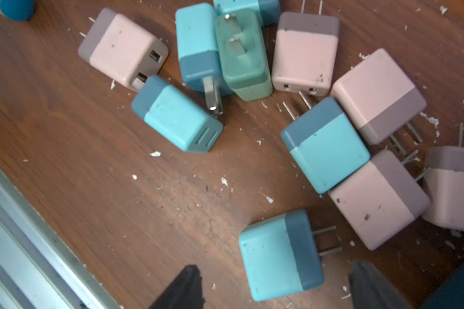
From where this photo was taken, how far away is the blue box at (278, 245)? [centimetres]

15.8 centimeters

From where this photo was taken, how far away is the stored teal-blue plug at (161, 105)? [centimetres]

16.0 centimeters

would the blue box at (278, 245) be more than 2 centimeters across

Yes

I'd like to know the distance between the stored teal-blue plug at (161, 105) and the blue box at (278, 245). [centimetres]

11.4 centimeters

